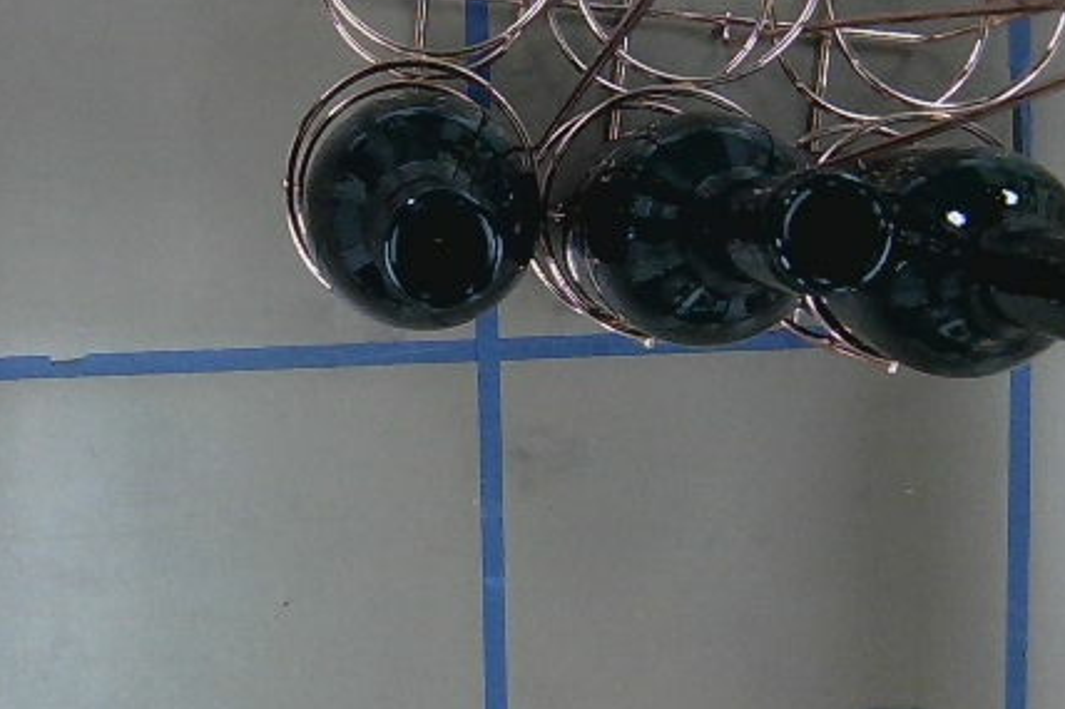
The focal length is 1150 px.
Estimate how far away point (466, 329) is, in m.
0.501
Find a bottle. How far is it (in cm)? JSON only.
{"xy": [421, 200], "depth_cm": 24.1}
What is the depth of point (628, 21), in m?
0.485
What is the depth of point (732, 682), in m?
0.518
